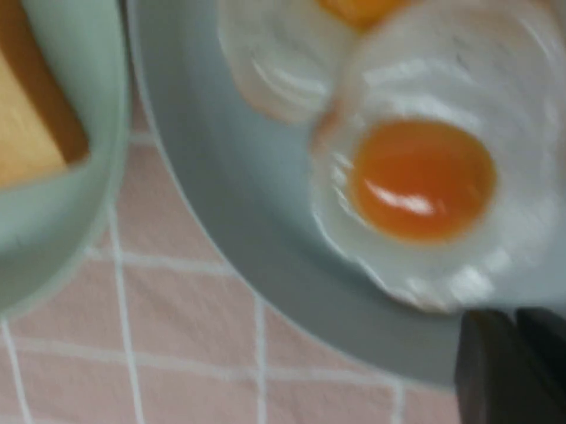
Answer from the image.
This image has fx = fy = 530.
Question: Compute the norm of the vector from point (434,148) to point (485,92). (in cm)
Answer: It comes to 2.0 centimetres.

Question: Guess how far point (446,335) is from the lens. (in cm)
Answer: Roughly 16.5 centimetres from the viewpoint.

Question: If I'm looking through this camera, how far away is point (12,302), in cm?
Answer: Depth: 18.1 centimetres.

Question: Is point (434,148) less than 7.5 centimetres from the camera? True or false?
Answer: False.

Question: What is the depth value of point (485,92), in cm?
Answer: Close to 14.4 centimetres.

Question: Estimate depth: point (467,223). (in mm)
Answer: It's roughly 154 millimetres from the lens.

